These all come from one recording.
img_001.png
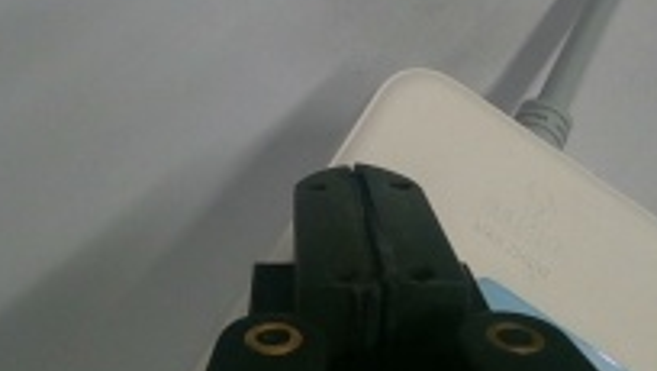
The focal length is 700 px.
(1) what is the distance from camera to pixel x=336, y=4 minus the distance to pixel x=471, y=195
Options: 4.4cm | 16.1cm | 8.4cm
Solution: 4.4cm
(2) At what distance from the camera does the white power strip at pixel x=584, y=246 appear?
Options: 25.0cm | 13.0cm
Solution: 13.0cm
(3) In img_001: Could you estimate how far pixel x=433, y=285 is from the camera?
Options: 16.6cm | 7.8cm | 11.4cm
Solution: 7.8cm
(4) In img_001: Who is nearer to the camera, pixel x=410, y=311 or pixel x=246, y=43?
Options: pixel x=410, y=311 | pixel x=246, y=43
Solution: pixel x=410, y=311
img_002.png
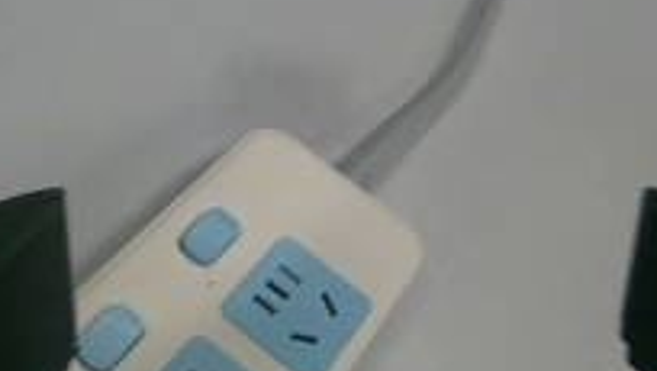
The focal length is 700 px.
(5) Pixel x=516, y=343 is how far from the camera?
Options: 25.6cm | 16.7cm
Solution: 25.6cm
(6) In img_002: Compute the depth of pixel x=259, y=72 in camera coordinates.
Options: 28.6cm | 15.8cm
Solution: 28.6cm
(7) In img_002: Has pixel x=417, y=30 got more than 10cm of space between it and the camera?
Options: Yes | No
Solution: Yes
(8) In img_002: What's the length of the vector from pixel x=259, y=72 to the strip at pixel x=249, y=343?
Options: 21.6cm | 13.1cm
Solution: 13.1cm
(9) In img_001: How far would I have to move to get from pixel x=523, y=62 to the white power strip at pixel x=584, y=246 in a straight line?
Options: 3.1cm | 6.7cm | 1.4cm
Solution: 6.7cm
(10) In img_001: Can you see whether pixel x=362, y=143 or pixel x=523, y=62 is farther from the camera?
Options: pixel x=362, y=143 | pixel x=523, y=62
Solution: pixel x=523, y=62
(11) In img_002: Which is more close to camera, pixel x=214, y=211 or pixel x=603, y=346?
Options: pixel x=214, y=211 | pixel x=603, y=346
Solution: pixel x=214, y=211
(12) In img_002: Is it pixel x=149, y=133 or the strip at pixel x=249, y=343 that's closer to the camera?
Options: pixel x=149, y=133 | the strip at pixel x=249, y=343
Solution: the strip at pixel x=249, y=343
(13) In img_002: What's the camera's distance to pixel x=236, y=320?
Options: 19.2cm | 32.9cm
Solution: 19.2cm
